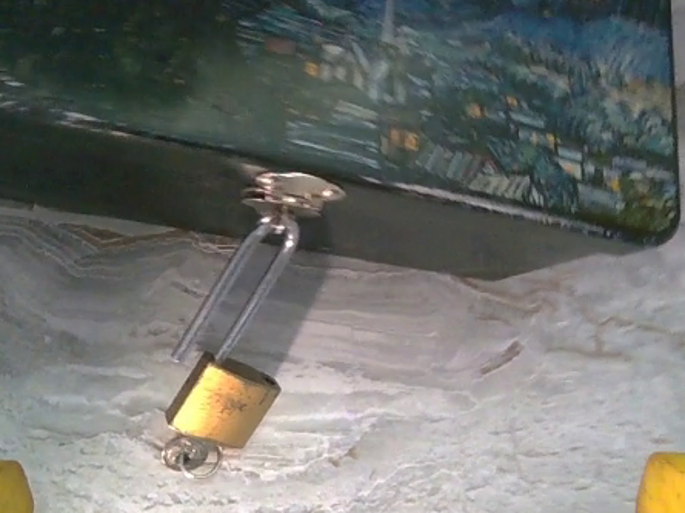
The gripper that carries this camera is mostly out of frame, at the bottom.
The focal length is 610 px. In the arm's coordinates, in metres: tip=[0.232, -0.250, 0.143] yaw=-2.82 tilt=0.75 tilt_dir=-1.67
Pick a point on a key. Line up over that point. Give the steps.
Key: at (193, 455)
Where the gripper would land: (205, 445)
Gap right in the image ≈ -0.002 m
Gap up in the image ≈ -0.003 m
Image right, in the arm's axes = (cos(yaw), sin(yaw)) = (cos(-2.82), sin(-2.82)) = (-0.949, -0.316)
Image up, in the arm's axes = (-sin(yaw), cos(yaw)) = (0.316, -0.949)
Move = gap right × image right + gap up × image up = -0.002 × (-0.949, -0.316) + (-0.003) × (0.316, -0.949) = (0.001, 0.003) m
New position = tip + move = (0.232, -0.250) + (0.001, 0.003) = (0.233, -0.247) m
Length of the move = √(0.001² + 0.003²) = 0.003 m
Lined up before the move (within 0.02 m)? 0.003 < 0.02, so yes
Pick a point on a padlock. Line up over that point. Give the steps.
Padlock: at (223, 401)
Where the gripper would land: (205, 445)
Gap right in the image ≈ 0.004 m
Gap up in the image ≈ 0.015 m
Image right, in the arm's axes = (cos(yaw), sin(yaw)) = (cos(-2.82), sin(-2.82)) = (-0.949, -0.316)
Image up, in the arm's axes = (-sin(yaw), cos(yaw)) = (0.316, -0.949)
Move = gap right × image right + gap up × image up = 0.004 × (-0.949, -0.316) + 0.015 × (0.316, -0.949) = (0.001, -0.015) m
New position = tip + move = (0.232, -0.250) + (0.001, -0.015) = (0.233, -0.265) m
Length of the move = √(0.001² + (-0.015)²) = 0.015 m
Lined up before the move (within 0.02 m)? 0.015 < 0.02, so yes
